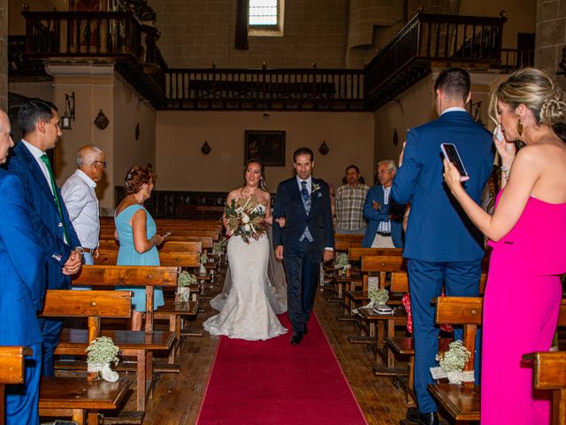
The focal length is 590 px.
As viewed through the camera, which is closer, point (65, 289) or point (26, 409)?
point (26, 409)

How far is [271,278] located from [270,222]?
169 cm

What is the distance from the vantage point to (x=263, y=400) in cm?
437

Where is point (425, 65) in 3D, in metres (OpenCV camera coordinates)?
(3.00, -3.08, 12.38)

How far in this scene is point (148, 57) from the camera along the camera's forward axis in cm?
1404

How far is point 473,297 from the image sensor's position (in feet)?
11.3

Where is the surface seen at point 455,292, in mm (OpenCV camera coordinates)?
(1019, 472, 3469)

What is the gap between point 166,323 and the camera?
7336mm

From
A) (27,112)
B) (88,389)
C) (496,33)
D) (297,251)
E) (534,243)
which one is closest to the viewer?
(534,243)

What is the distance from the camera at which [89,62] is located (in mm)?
12344

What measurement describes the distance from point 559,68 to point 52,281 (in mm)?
7546

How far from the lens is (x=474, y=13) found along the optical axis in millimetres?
16469

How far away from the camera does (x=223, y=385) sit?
15.5 ft

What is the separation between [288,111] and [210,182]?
11.4 feet

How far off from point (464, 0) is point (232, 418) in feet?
50.5

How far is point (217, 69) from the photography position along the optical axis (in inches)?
728

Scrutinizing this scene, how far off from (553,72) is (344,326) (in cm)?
474

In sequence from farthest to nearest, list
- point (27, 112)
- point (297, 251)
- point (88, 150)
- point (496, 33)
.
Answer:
point (496, 33)
point (297, 251)
point (88, 150)
point (27, 112)

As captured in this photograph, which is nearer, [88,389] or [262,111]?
[88,389]

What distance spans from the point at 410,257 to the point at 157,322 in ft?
14.9

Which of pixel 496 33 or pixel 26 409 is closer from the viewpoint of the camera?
pixel 26 409

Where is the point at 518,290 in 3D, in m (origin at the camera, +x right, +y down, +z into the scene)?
(0.96, 0.32, 2.41)

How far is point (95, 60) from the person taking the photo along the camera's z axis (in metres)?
12.3
